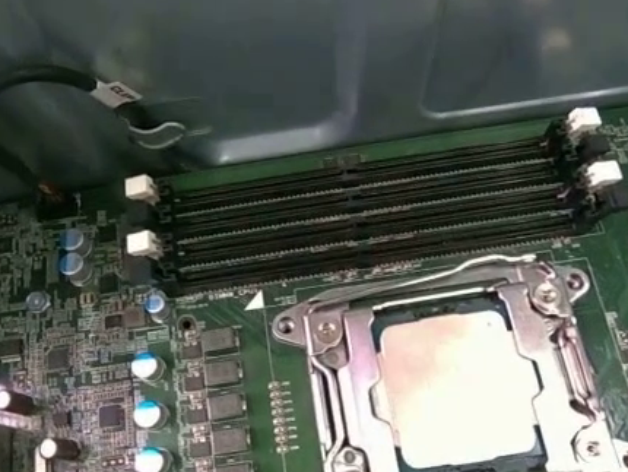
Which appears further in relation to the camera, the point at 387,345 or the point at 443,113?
the point at 443,113

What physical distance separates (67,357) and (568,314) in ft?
0.52

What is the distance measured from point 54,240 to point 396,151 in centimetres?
12.5

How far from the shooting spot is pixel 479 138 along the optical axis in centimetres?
21.1

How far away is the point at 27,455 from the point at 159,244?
0.252ft

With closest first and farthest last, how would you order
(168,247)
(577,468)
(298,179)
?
1. (577,468)
2. (168,247)
3. (298,179)

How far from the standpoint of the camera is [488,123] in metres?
0.21

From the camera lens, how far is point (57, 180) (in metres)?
0.20

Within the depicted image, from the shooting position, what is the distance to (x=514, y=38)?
0.18 m

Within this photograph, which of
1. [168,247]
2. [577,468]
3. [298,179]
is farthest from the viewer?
[298,179]

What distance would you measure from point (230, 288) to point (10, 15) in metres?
0.10

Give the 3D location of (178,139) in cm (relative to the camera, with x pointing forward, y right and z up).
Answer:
(19.7, -4.5, 3.2)

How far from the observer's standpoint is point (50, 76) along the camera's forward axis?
15.7 cm

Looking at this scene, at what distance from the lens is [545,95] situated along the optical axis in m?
0.21

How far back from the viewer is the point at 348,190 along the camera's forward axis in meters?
0.20

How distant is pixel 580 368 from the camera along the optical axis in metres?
0.17

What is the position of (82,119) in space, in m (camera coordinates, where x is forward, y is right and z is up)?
(0.178, -0.071, 0.036)

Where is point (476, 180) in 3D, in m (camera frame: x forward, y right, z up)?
(0.202, 0.055, 0.019)

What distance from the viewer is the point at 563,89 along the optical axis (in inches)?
8.12

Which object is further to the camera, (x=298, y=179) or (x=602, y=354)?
(x=298, y=179)

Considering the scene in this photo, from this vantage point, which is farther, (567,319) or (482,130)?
(482,130)

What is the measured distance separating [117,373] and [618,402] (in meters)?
0.15

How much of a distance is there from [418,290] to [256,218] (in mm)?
59
